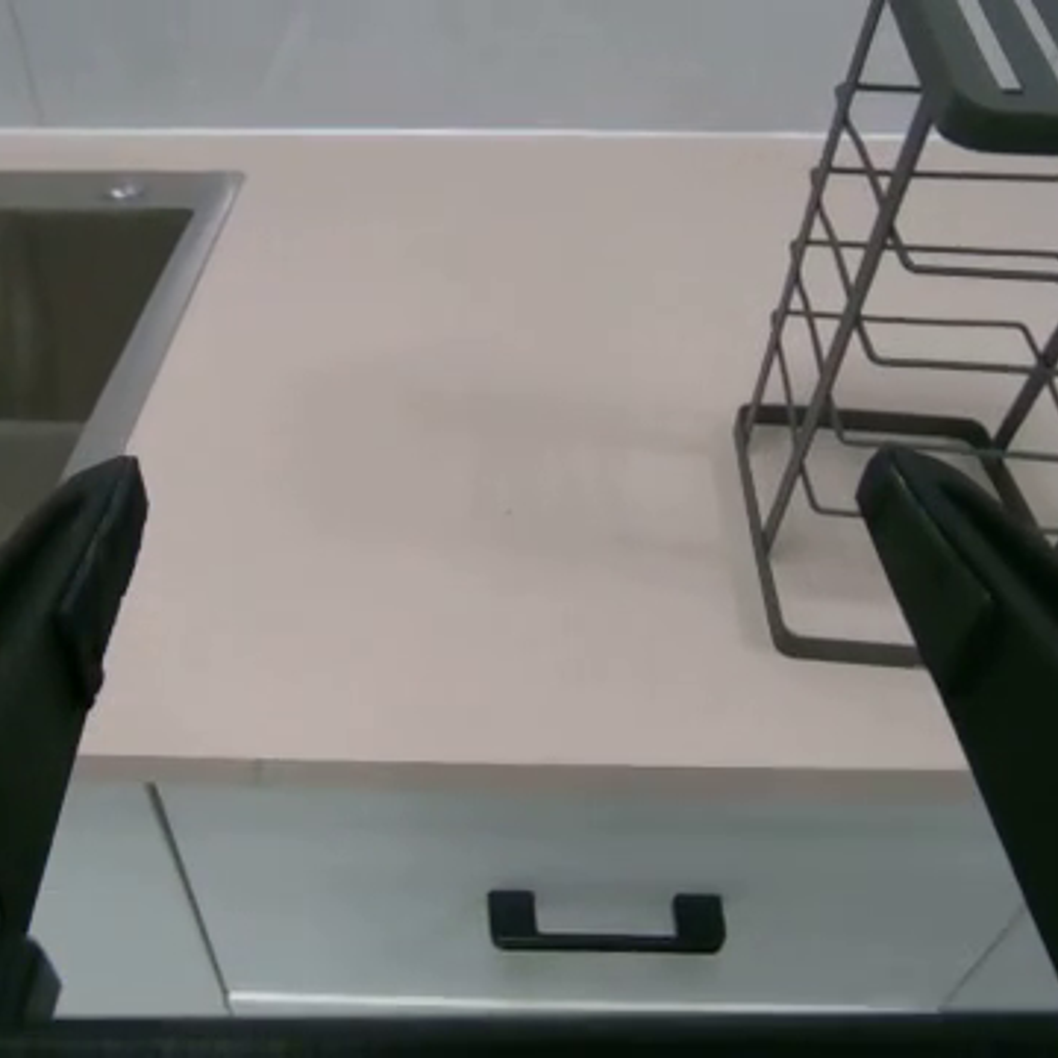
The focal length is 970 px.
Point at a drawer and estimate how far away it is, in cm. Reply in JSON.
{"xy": [342, 877], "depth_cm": 39.9}
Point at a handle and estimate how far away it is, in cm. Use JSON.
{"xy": [695, 938], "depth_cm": 41.0}
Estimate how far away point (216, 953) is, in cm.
45.4
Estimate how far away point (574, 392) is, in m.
0.484
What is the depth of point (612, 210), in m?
0.638
